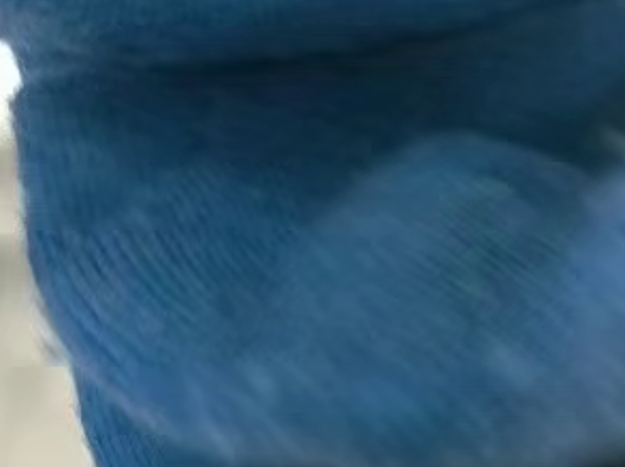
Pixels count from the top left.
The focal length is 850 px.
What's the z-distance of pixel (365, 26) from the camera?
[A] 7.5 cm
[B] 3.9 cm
[A]
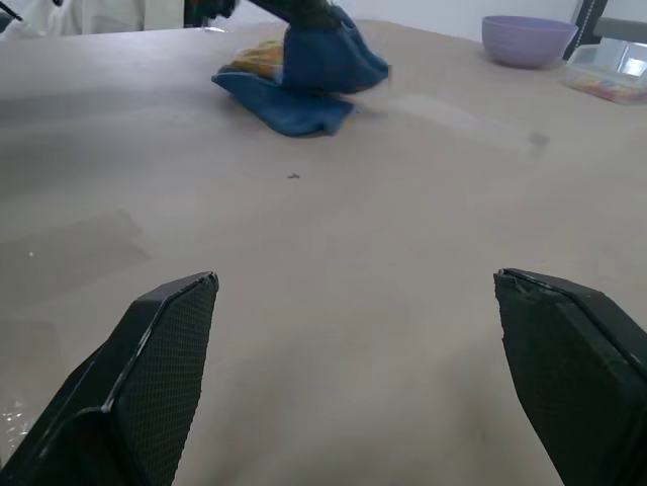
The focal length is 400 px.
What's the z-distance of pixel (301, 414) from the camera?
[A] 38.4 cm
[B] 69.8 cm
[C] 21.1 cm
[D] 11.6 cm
[D]
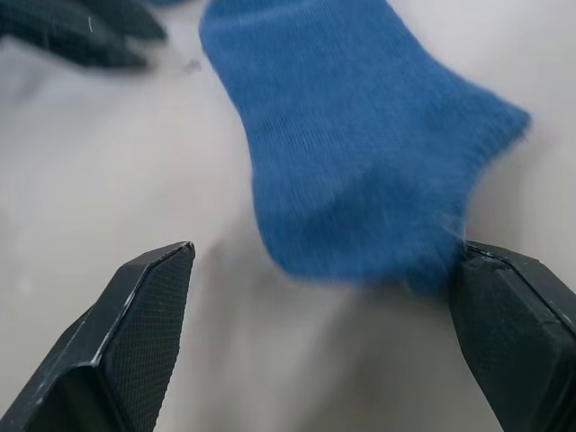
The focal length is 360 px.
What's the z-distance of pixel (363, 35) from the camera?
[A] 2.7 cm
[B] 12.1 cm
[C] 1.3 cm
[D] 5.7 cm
[B]
